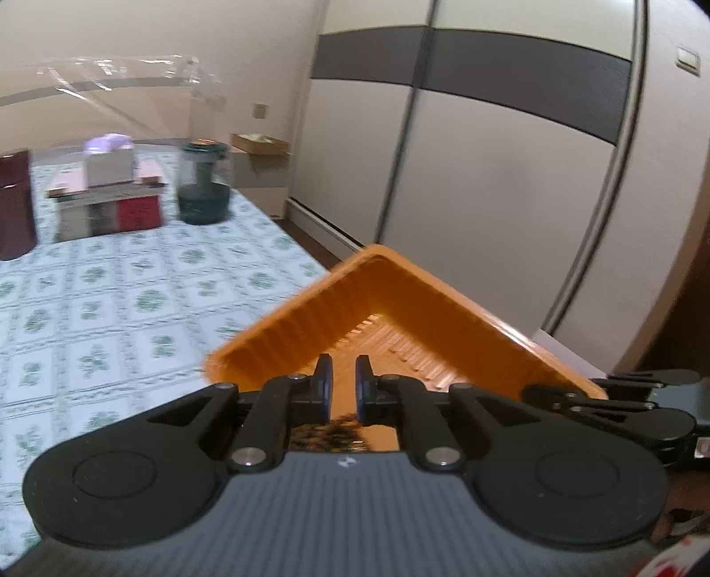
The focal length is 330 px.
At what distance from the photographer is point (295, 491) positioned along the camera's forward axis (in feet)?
0.164

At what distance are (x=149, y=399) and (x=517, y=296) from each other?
110.7 centimetres

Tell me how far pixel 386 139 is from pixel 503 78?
0.606 m

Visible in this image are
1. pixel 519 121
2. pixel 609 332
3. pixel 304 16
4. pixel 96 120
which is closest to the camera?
pixel 609 332

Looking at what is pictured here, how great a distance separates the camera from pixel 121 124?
122.0cm

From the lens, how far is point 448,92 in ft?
3.573

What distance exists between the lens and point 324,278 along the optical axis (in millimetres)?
313

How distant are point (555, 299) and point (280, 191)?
56.17 inches

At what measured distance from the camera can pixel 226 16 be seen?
4.226ft

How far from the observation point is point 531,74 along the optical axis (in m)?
0.808

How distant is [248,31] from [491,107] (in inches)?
54.73

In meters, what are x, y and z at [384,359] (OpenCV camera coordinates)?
(0.037, 0.074, 0.307)

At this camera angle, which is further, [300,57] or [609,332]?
[300,57]

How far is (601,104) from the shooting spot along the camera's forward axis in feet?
2.139

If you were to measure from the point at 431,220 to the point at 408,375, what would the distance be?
3.569 feet

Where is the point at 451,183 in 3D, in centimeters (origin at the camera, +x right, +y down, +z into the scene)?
(40.4, -36.7, 117.7)

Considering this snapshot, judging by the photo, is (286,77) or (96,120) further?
(286,77)

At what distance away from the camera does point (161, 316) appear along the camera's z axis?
0.360 m

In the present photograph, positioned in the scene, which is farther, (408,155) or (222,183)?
(408,155)

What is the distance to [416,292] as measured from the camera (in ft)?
0.970

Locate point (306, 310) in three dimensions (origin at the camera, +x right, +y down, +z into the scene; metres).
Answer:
(-0.035, 0.027, 0.300)

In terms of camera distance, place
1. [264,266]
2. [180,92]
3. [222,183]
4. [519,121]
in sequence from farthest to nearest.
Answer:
[180,92] > [519,121] > [222,183] > [264,266]

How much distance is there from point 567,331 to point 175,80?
6.660 ft
